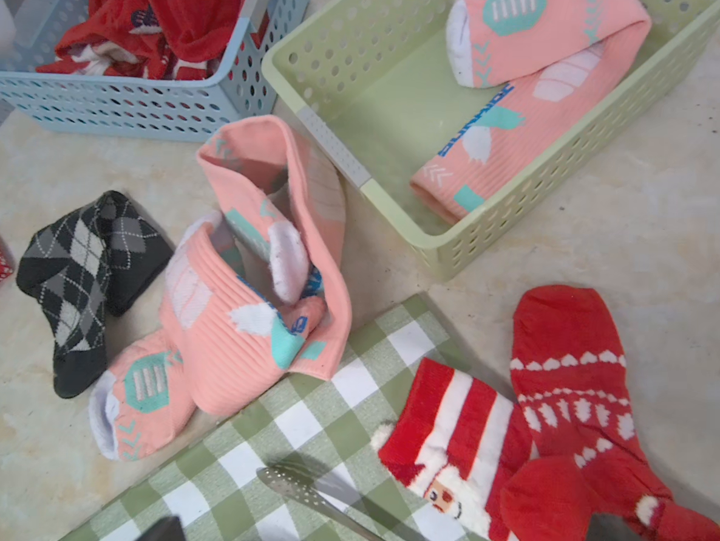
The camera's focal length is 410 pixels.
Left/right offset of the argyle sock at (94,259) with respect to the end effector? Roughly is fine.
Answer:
left 26 cm
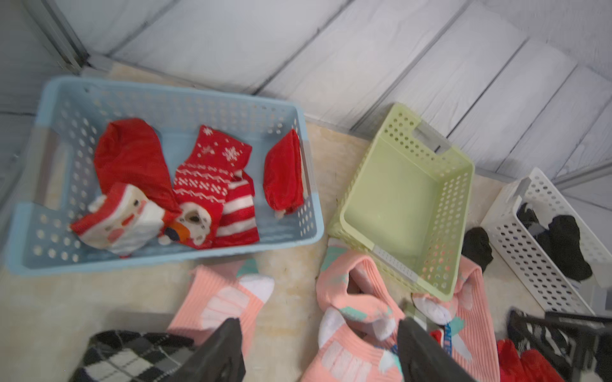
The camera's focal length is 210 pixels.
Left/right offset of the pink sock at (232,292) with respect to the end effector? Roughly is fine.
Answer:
left 10 cm
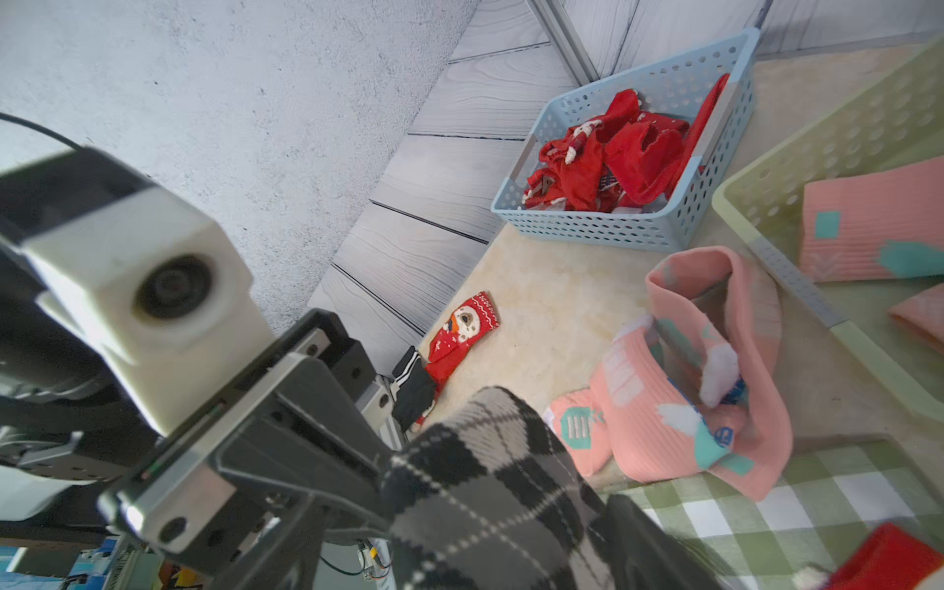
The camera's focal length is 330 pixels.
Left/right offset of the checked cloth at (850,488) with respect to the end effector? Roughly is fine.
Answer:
right 25 cm
